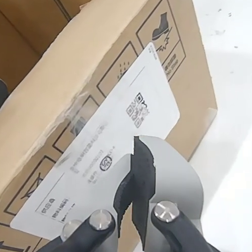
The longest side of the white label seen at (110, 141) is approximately 12.9cm.
